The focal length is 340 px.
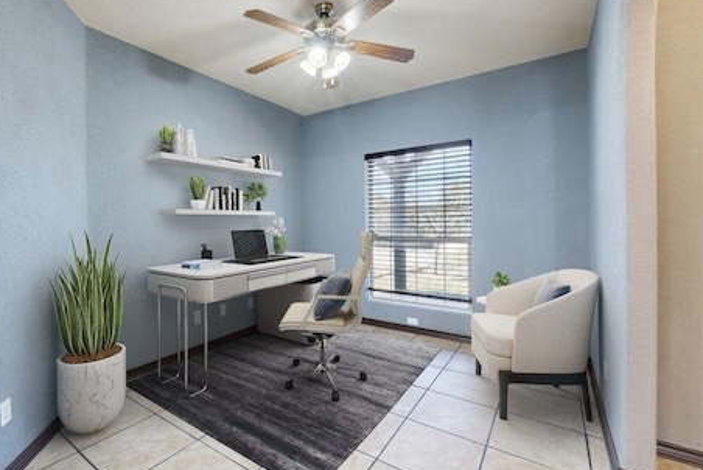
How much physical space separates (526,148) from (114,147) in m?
3.55

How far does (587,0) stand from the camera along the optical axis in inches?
95.5

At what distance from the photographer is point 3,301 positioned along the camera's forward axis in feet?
4.55

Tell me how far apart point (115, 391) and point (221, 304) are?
1.45 meters

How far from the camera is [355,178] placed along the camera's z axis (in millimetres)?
4133

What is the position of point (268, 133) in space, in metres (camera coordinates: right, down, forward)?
(-1.03, -1.21, 3.85)

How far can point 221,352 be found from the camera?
3.08 meters

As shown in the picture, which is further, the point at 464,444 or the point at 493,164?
the point at 493,164

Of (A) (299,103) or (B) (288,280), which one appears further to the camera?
(A) (299,103)

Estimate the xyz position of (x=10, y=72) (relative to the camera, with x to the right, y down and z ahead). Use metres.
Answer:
(-1.67, -0.79, 1.38)

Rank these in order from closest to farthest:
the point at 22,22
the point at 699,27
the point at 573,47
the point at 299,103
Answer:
1. the point at 22,22
2. the point at 699,27
3. the point at 573,47
4. the point at 299,103

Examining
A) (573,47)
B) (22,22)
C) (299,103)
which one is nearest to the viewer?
(22,22)

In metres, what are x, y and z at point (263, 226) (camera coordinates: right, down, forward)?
(-1.07, -0.11, 3.83)

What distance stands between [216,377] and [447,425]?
166 cm

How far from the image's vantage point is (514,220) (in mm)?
3470

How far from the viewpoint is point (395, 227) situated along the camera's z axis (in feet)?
13.3

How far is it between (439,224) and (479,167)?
27.6 inches

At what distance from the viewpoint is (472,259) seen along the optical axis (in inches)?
145

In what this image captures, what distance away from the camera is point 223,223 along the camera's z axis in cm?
335

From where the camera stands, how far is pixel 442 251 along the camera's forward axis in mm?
3859

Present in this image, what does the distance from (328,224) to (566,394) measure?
8.93 ft

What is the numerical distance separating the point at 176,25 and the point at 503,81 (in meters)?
2.91

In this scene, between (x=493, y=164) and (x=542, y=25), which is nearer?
(x=542, y=25)
